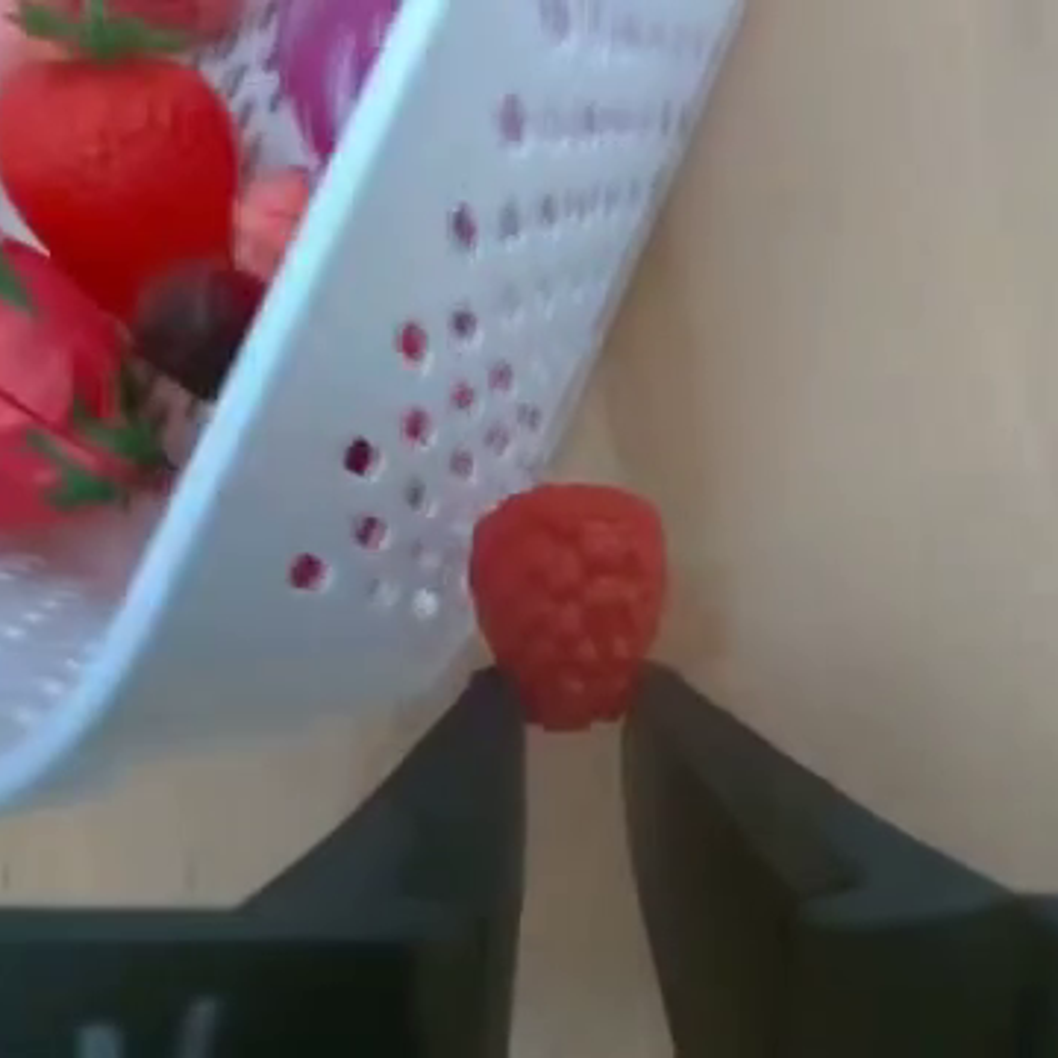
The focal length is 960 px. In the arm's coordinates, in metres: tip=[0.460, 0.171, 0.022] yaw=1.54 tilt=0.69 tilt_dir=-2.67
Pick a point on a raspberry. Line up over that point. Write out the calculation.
Raspberry: at (568, 601)
Where the gripper would land: (580, 698)
Error right in the picture ≈ 0.003 m
Error up in the picture ≈ 0.008 m
Picture right, in the arm's axes = (cos(yaw), sin(yaw)) = (cos(1.54), sin(1.54)) = (0.031, 1.000)
Picture up, in the arm's axes = (-sin(yaw), cos(yaw)) = (-1.000, 0.031)
Move = error right × picture right + error up × picture up = 0.003 × (0.031, 1.000) + 0.008 × (-1.000, 0.031) = (-0.008, 0.003) m
Target = tip + move = (0.460, 0.171) + (-0.008, 0.003) = (0.452, 0.174) m
Length of the move = √((-0.008)² + 0.003²) = 0.009 m
Already lined up (within 0.02 m)? 0.009 < 0.02, so yes
